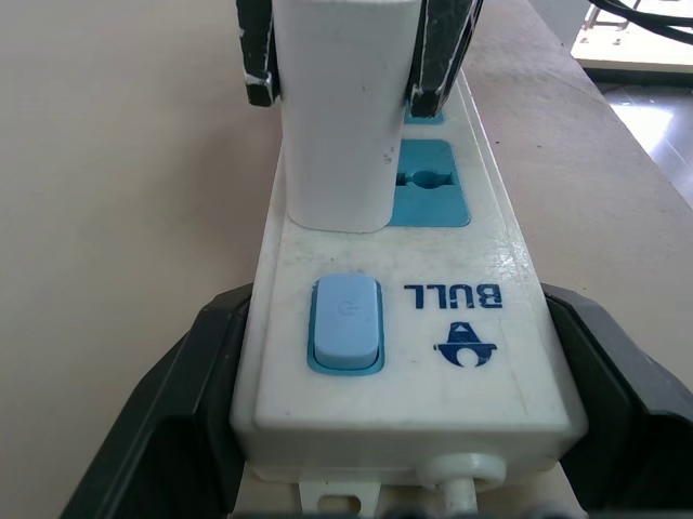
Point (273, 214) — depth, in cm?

9.8 cm, roughly.

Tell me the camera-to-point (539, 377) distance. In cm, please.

It's 7.2 cm away.

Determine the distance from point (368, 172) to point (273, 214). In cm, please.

Straight line: 2.6 cm.

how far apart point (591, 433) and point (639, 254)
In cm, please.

The distance is about 8.9 cm.

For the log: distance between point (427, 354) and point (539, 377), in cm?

Straight line: 1.9 cm.

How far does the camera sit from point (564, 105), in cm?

I'd say 19.4 cm.

